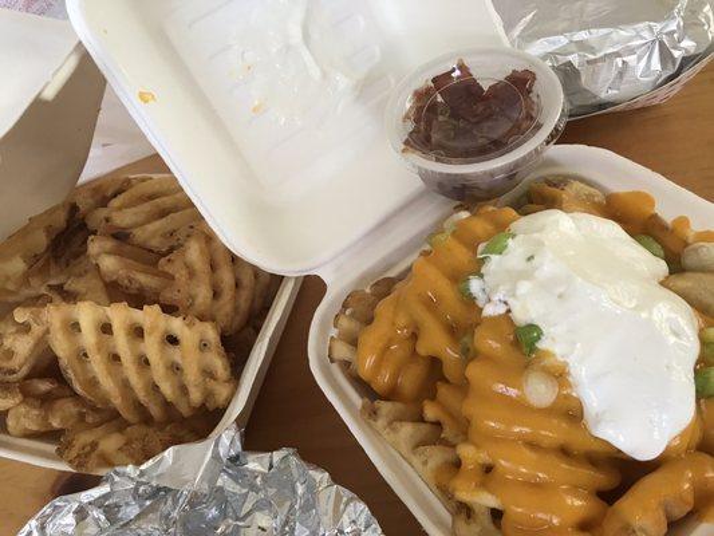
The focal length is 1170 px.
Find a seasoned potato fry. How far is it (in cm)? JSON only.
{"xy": [139, 359], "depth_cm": 40.1}
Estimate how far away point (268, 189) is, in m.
0.416
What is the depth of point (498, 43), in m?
0.417
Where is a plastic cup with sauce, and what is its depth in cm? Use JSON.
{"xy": [489, 130], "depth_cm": 40.1}
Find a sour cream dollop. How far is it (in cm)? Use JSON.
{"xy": [602, 323], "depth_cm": 33.0}
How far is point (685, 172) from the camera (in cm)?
44.9
